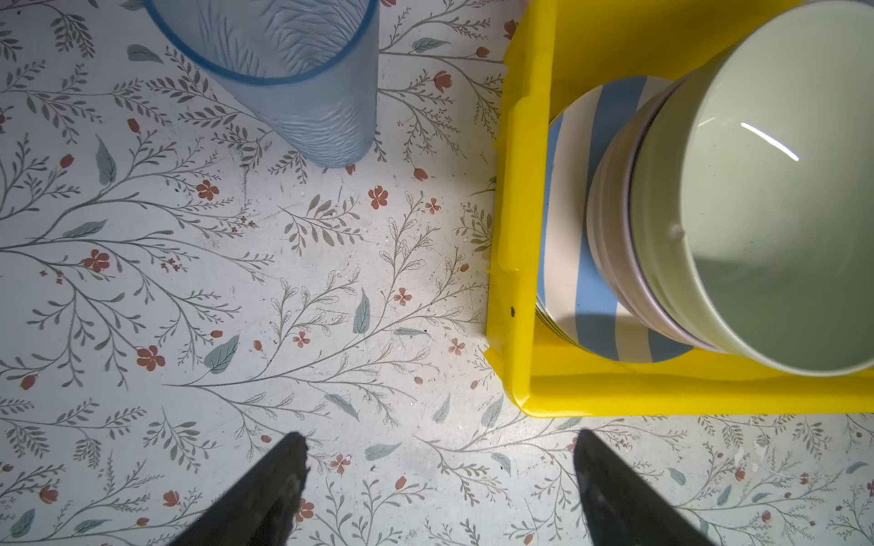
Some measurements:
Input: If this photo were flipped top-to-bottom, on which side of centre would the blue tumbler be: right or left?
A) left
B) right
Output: A) left
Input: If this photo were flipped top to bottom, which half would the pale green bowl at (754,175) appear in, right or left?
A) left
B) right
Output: B) right
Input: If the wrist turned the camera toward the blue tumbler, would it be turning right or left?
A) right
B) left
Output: B) left
